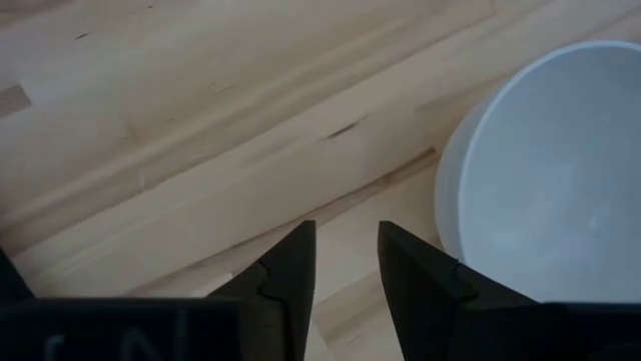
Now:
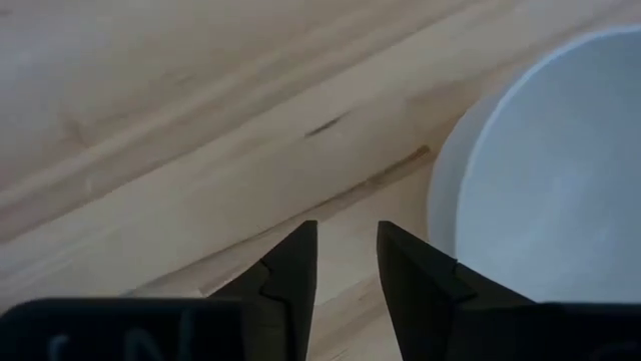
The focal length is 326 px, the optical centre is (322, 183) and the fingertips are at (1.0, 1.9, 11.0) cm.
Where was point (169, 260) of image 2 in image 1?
[205, 246]
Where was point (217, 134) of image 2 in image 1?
[249, 137]
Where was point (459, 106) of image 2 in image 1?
[460, 112]
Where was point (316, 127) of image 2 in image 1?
[335, 131]
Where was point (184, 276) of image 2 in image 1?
[218, 261]
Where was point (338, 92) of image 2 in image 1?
[354, 101]
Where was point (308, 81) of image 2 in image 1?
[329, 92]
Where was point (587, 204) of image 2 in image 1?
[576, 199]
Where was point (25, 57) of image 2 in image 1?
[99, 70]
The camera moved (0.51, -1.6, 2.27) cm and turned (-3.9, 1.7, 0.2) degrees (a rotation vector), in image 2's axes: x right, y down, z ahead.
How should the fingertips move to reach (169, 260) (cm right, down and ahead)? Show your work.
In image 1: (205, 246)
Lens distortion: small
Corrected for the turn = (205, 246) rotated by (3.9, -1.7, -0.2) degrees = (195, 224)
Disparity in y = 224 - 260 = -36 px
Pixels from centre = 224 - 183 = 41 px
Depth = (focal length · move down - pixels from centre · move ahead) / disparity = (326 · (-1.6) - 41 · 2.27) / (-36) = (-521.6 - 93.07) / (-36) = -614.67 / (-36) = 17.1 cm
Right of the camera = (x - centre x) · depth / focal length = (169 - 322) · 17.1 / 326 = -8.0 cm
Down from the camera = (y - centre y) · depth / focal length = (260 - 183) · 17.1 / 326 = 4.0 cm
Offset = (right, down, depth) - fingertips = (-8.0, 4.0, 17.1) - (1.0, 1.9, 11.0) = (-9.0, 2.1, 6.1) cm
Would the fingertips close on that exact spot? no
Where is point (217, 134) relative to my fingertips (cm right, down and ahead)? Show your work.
In image 1: (249, 137)
Lens distortion: small
Corrected for the turn = (249, 137) rotated by (3.9, -1.7, -0.2) degrees = (238, 114)
Disparity in x = 238 - 217 = 21 px
Pixels from centre = 238 - 322 = -84 px
Depth = (focal length · move right - pixels from centre · move ahead) / disparity = (326 · 0.51 - (-84) · 2.27) / 21 = (166.26 - (-190.68)) / 21 = 356.94 / 21 = 17.0 cm
Right of the camera = (x - centre x) · depth / focal length = (217 - 322) · 17.0 / 326 = -5.5 cm
Down from the camera = (y - centre y) · depth / focal length = (134 - 183) · 17.0 / 326 = -2.6 cm
Offset = (right, down, depth) - fingertips = (-5.5, -2.6, 17.0) - (1.0, 1.9, 11.0) = (-6.5, -4.5, 6.0) cm
Would the fingertips close on that exact spot? no
